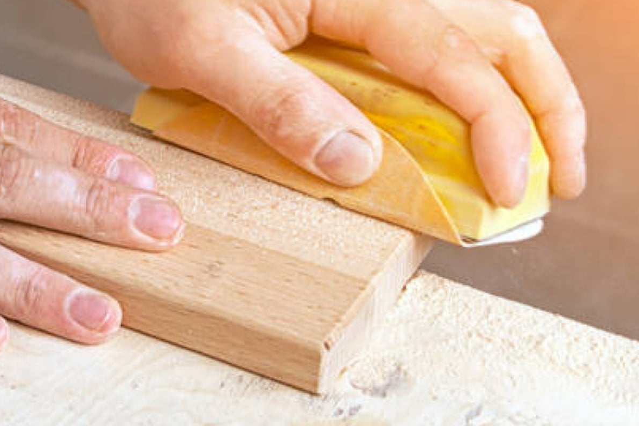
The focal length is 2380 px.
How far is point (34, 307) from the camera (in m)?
0.696
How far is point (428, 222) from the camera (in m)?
0.708
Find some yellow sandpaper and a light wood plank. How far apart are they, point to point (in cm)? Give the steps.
Yellow sandpaper: at (406, 164), depth ≈ 71.4 cm
Light wood plank: at (226, 255), depth ≈ 70.5 cm
Gap in the image plane ≈ 6.1 cm
Depth gap = 71.4 − 70.5 = 0.9 cm
Straight-line distance = √(gap in the image plane² + depth gap²) = √(6.1² + 0.9²) = 6.2 cm
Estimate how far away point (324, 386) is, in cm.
67.3
